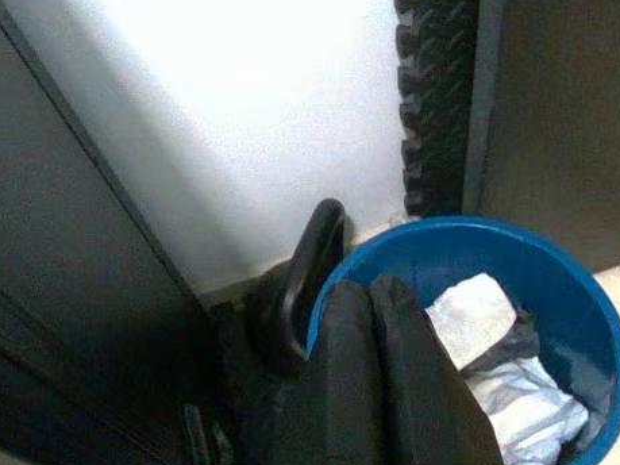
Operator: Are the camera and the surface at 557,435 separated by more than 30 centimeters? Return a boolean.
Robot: True
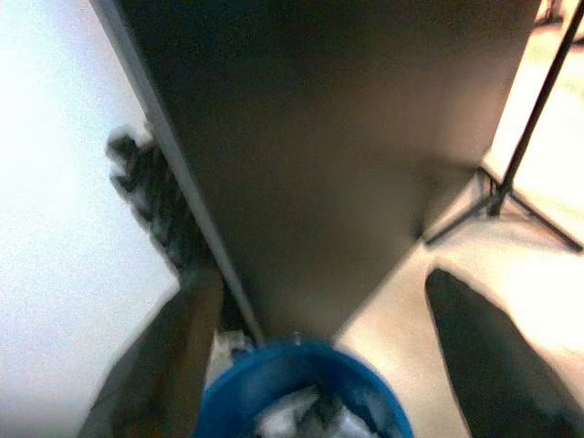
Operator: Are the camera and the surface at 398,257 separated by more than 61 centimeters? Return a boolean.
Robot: True
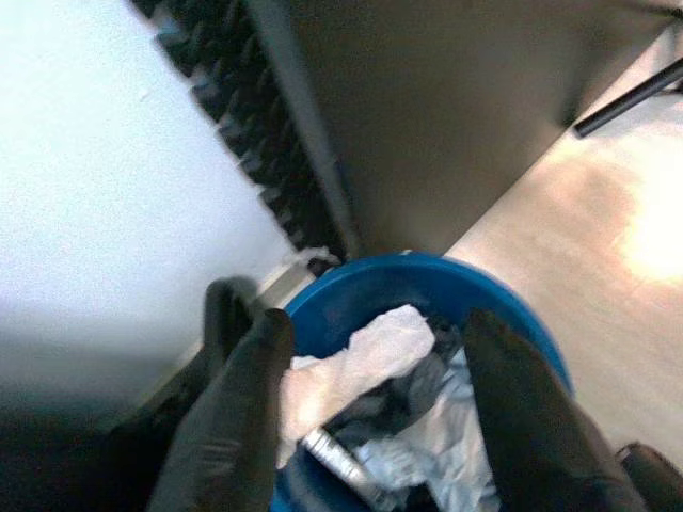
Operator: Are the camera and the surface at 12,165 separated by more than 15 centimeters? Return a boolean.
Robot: True
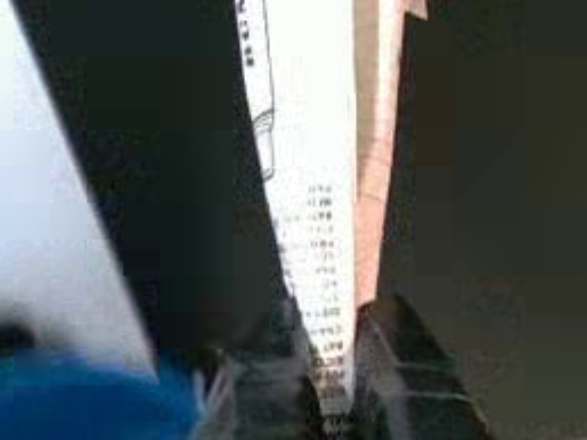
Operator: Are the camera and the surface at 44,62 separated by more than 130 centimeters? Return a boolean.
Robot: False
